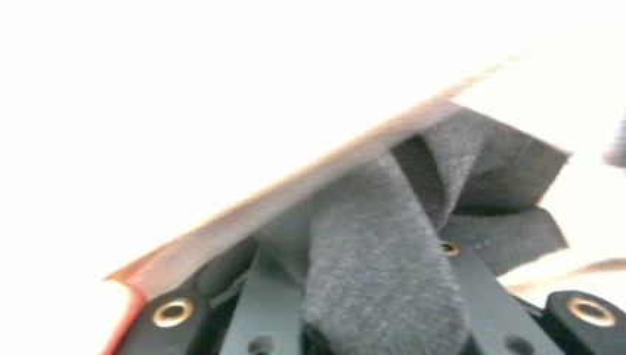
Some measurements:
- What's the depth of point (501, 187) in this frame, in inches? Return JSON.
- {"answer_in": 4.9}
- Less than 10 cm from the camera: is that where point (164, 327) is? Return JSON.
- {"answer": true}
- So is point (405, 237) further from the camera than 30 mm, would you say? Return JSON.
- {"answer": true}
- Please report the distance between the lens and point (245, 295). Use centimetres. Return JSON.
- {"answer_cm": 6.8}
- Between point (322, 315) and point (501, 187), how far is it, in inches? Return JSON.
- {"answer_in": 3.9}
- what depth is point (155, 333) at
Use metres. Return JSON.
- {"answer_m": 0.062}
